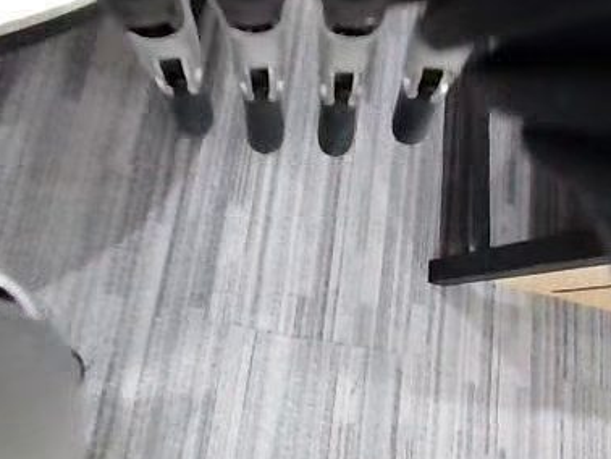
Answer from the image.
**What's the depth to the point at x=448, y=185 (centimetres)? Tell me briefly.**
The point at x=448, y=185 has a depth from the camera of 72.2 centimetres.

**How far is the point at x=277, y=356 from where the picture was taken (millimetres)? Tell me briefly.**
Measured from the camera, the point at x=277, y=356 is 555 millimetres away.

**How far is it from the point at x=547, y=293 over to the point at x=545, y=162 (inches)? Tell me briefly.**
Taking depth into account, the point at x=547, y=293 and the point at x=545, y=162 are 30.1 inches apart.

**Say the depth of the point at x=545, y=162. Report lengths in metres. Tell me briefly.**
The point at x=545, y=162 lies at roughly 0.068 metres from the camera.

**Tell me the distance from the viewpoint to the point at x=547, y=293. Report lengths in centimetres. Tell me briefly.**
From the viewpoint of this photo, the point at x=547, y=293 is 74.4 centimetres away.

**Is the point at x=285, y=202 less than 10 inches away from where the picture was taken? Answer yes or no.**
no

